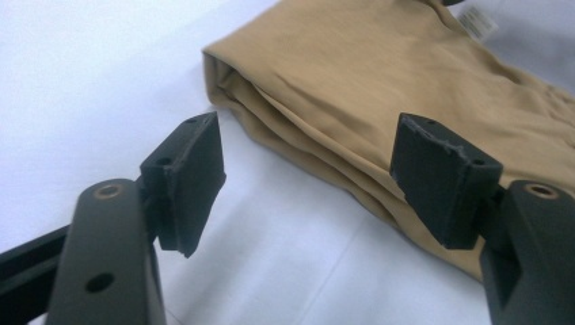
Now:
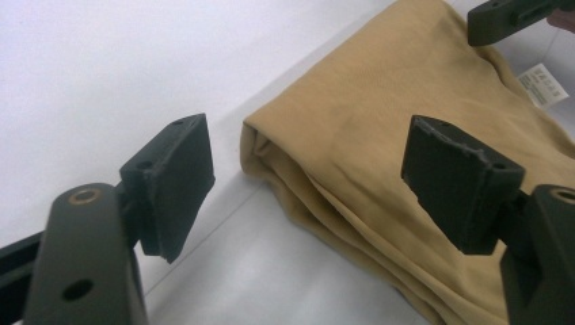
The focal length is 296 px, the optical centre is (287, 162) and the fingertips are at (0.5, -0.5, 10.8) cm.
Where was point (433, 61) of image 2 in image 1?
[376, 6]
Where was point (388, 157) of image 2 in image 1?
[331, 76]
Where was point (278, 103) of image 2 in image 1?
[232, 35]
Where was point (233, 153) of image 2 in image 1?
[201, 90]
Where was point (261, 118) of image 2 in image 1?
[215, 46]
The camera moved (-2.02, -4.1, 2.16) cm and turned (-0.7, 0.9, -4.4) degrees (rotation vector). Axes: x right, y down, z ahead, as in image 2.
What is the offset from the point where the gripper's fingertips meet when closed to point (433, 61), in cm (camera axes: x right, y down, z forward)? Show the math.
In image 1: (376, 6)
Lens distortion: small
Corrected for the turn = (376, 6) rotated by (0.7, -0.9, 4.4) degrees = (383, 9)
Disparity in y = 9 - 61 = -52 px
Pixels from centre = 9 - 162 = -153 px
Depth = (focal length × move down - pixels from centre × move ahead) / disparity = (296 × (-4.1) - (-153) × 2.16) / (-52) = (-1213.6 - (-330.48)) / (-52) = -883.12 / (-52) = 17.0 cm
Right of the camera = (x - centre x) × depth / focal length = (433 - 287) × 17.0 / 296 = 8.4 cm
Down from the camera = (y - centre y) × depth / focal length = (61 - 162) × 17.0 / 296 = -5.8 cm
From the fingertips = (right, down, depth) - fingertips = (8.4, -5.8, 17.0) - (0.5, -0.5, 10.8) = (7.9, -5.3, 6.2) cm
Between the fingers? no
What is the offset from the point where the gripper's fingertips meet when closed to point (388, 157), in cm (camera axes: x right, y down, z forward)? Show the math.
In image 1: (331, 76)
Lens distortion: small
Corrected for the turn = (331, 76) rotated by (0.7, -0.9, 4.4) degrees = (333, 76)
Disparity in y = 76 - 157 = -81 px
Pixels from centre = 76 - 162 = -86 px
Depth = (focal length × move down - pixels from centre × move ahead) / disparity = (296 × (-4.1) - (-86) × 2.16) / (-81) = (-1213.6 - (-185.76)) / (-81) = -1027.84 / (-81) = 12.7 cm
Right of the camera = (x - centre x) × depth / focal length = (388 - 287) × 12.7 / 296 = 4.3 cm
Down from the camera = (y - centre y) × depth / focal length = (157 - 162) × 12.7 / 296 = -0.2 cm
From the fingertips = (right, down, depth) - fingertips = (4.3, -0.2, 12.7) - (0.5, -0.5, 10.8) = (3.8, 0.3, 1.9) cm
Between the fingers? no
